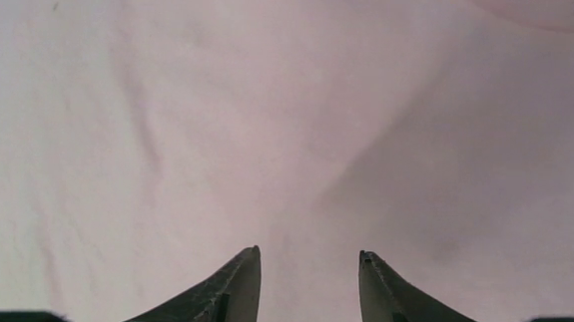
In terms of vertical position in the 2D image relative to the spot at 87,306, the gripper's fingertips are further up.
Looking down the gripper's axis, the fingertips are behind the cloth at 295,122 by 0.07 m.
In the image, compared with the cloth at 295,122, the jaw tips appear lower.
